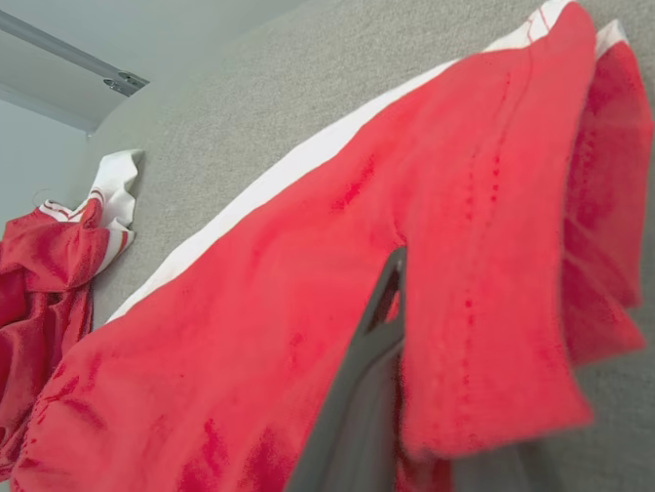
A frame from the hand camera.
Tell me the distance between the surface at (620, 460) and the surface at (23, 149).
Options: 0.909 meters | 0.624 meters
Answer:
0.909 meters
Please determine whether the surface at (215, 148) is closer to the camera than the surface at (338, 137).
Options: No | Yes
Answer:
No
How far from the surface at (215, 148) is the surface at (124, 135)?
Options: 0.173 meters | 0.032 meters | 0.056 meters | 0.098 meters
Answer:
0.173 meters
